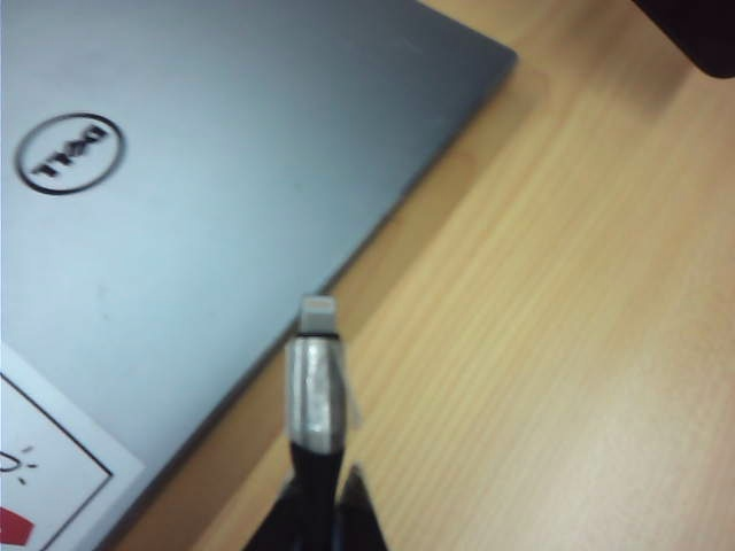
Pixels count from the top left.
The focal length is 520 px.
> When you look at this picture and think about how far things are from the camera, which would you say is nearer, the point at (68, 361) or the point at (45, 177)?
point at (68, 361)
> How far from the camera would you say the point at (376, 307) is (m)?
0.202
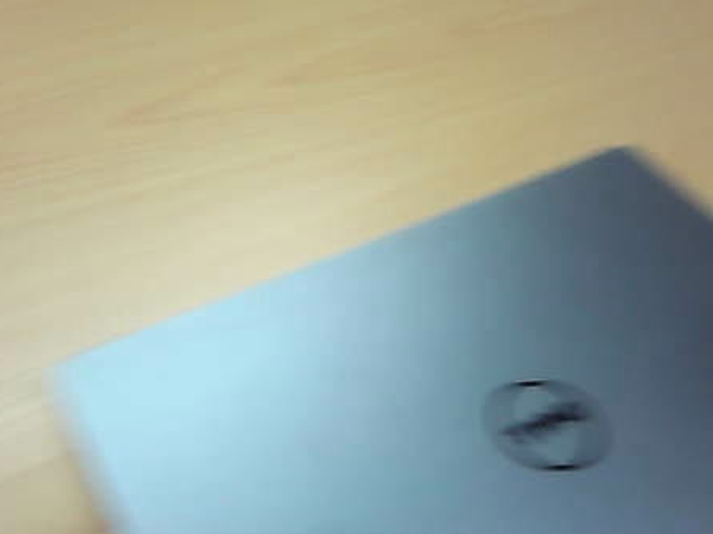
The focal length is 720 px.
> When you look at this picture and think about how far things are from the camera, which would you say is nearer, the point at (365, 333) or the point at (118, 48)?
point at (365, 333)
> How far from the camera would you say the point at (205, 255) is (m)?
0.353
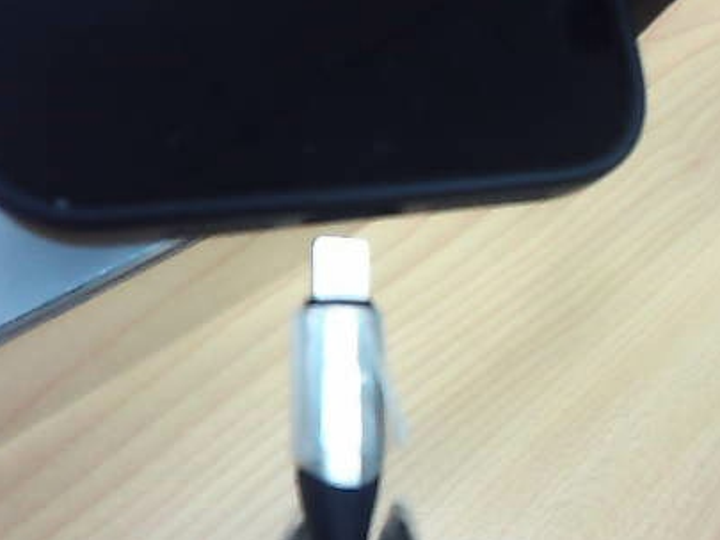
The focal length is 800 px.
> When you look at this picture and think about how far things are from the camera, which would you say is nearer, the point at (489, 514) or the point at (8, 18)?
point at (8, 18)
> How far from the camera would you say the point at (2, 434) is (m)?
0.179
